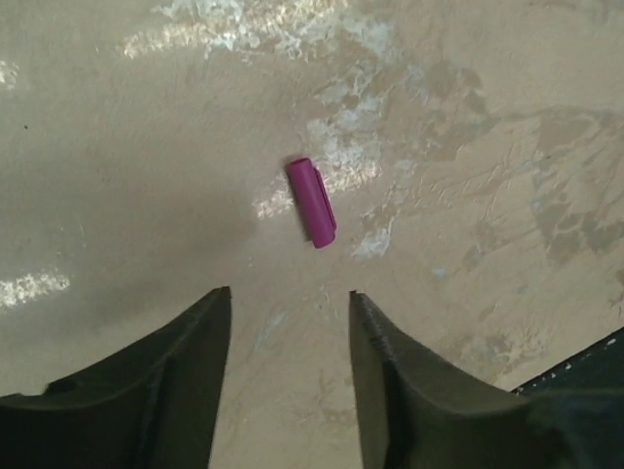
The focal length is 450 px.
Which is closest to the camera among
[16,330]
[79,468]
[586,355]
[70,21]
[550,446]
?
[550,446]

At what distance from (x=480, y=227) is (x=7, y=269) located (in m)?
0.234

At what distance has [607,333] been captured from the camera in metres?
0.325

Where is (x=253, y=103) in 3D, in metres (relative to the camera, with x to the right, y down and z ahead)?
(-0.025, -0.057, 0.193)

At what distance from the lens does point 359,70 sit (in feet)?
0.677

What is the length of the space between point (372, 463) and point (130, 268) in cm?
13.6

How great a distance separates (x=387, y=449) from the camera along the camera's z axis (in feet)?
0.279

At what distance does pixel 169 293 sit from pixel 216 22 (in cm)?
11.9

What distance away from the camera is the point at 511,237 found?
0.267 meters

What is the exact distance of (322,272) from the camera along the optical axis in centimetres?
22.7

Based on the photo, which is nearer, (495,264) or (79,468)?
(79,468)

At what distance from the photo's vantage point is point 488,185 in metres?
0.250

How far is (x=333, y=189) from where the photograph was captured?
0.713ft

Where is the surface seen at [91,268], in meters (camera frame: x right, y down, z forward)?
(-0.093, 0.014, 0.187)

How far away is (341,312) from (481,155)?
115 mm

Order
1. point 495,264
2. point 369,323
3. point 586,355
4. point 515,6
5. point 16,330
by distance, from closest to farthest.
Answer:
point 369,323
point 16,330
point 515,6
point 495,264
point 586,355

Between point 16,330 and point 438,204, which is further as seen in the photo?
point 438,204

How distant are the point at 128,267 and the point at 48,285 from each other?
0.104 feet

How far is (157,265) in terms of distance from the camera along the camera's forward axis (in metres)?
0.197

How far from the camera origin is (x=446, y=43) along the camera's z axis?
8.60 inches

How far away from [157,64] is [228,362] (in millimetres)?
140

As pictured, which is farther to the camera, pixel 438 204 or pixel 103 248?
pixel 438 204

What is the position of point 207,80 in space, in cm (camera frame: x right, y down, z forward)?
(-4.4, -6.4, 18.4)
